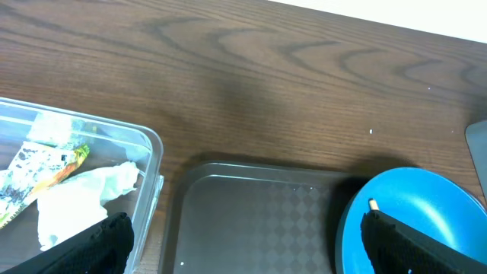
the plate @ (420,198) depth from viewpoint = 30.9 cm
the white tissue @ (71,210) offset from fingertips along pointing direction = 10.3 cm
sideways move to the white tissue @ (71,210) = left: 16.1 cm
required lateral move for the plate = right
